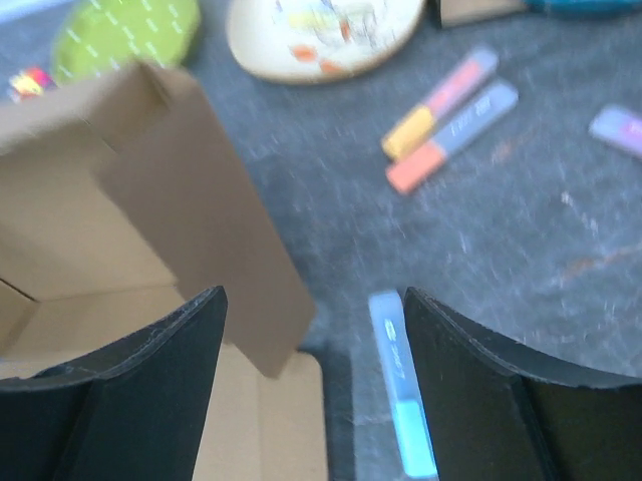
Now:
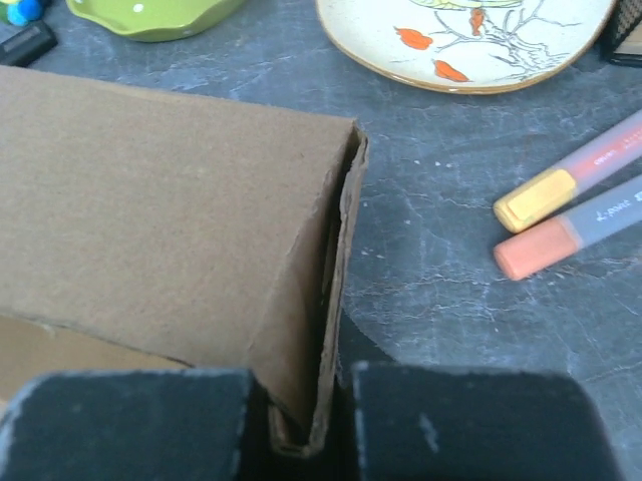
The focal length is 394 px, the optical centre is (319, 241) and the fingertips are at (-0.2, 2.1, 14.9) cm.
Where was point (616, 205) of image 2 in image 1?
[464, 122]
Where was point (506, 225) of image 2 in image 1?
[393, 158]
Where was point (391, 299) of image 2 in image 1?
[323, 236]
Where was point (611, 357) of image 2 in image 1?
[493, 230]
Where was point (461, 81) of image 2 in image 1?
[339, 71]
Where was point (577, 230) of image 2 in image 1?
[441, 146]
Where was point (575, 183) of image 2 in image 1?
[433, 115]
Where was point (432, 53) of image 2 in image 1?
[318, 61]
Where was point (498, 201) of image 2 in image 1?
[383, 142]
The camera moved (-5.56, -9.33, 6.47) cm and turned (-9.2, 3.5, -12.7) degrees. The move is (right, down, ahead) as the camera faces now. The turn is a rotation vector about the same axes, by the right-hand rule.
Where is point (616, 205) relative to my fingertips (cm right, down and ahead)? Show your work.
Match in image 1: (464, 122)
Lens distortion: small
With the camera's turn undone = (464, 122) rotated by (9.2, -3.5, 12.7) degrees = (475, 87)
Disparity in x = 475 - 616 = -141 px
Pixels from centre = 475 - 319 = 156 px
Depth = (focal length · move right - pixels from centre · move ahead) / disparity = (394 · (-5.56) - 156 · 6.47) / (-141) = (-2190.64 - 1009.32) / (-141) = -3199.96 / (-141) = 22.7 cm
Right of the camera ≈ 17.4 cm
Down from the camera ≈ -2.1 cm
Offset = (right, down, depth) - fingertips = (17.4, -2.1, 22.7) - (-0.2, 2.1, 14.9) = (17.6, -4.2, 7.8) cm
Would the fingertips close on that exact spot? no
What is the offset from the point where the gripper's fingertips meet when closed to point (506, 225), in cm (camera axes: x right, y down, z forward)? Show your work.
Match in image 1: (393, 158)
Lens distortion: small
With the camera's turn undone = (393, 158) rotated by (9.2, -3.5, 12.7) degrees = (395, 108)
Disparity in y = 108 - 225 = -117 px
Pixels from centre = 108 - 241 = -133 px
Depth = (focal length · move down - pixels from centre · move ahead) / disparity = (394 · (-9.33) - (-133) · 6.47) / (-117) = (-3676.02 - (-860.51)) / (-117) = -2815.51 / (-117) = 24.1 cm
Right of the camera = (x - centre x) · depth / focal length = (506 - 319) · 24.1 / 394 = 11.4 cm
Down from the camera = (y - centre y) · depth / focal length = (225 - 241) · 24.1 / 394 = -1.0 cm
Offset = (right, down, depth) - fingertips = (11.4, -1.0, 24.1) - (-0.2, 2.1, 14.9) = (11.6, -3.1, 9.2) cm
Would the fingertips close on that exact spot? no
